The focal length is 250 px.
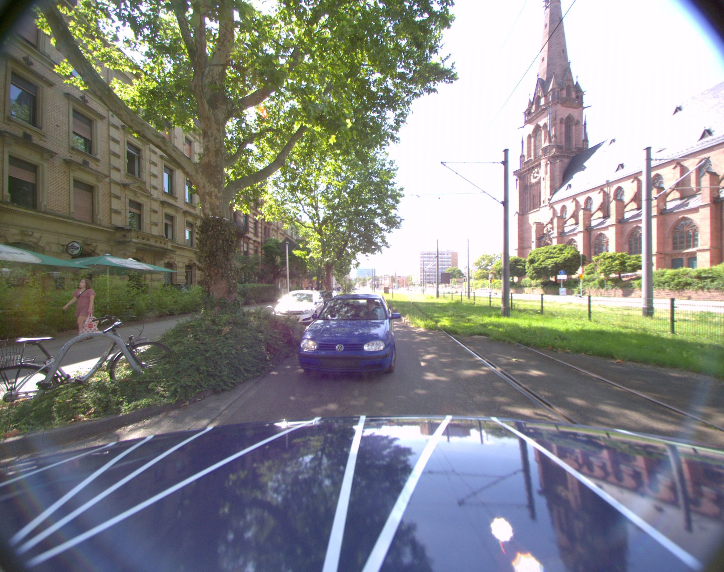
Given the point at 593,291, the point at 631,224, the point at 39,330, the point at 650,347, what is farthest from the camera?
the point at 631,224

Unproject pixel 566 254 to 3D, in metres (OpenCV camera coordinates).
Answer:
(30.39, -5.21, 38.12)

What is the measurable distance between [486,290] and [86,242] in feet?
213

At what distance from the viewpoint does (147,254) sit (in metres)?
17.9

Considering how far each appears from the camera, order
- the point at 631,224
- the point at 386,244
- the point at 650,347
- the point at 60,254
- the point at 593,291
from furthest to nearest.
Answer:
1. the point at 631,224
2. the point at 593,291
3. the point at 386,244
4. the point at 60,254
5. the point at 650,347

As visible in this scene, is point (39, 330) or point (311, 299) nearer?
point (39, 330)

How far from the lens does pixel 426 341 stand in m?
7.75

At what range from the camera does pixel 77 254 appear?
1290cm

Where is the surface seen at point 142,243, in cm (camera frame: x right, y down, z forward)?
(-1419, -290, 1633)

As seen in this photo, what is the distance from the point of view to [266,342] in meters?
5.50

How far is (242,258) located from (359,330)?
81.6 ft

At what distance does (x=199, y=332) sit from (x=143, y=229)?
18179 millimetres

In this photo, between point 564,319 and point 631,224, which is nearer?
point 564,319

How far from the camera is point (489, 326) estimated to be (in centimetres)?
939

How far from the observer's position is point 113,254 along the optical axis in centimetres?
1546

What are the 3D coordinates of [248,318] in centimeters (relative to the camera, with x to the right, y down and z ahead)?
(-324, 83, 715)

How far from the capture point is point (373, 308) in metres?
5.95

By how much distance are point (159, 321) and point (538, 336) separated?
14.9 meters

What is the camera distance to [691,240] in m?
34.6

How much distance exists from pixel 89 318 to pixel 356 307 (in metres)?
7.88

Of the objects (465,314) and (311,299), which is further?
(465,314)

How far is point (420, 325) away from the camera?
34.6ft

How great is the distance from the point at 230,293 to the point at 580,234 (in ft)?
200
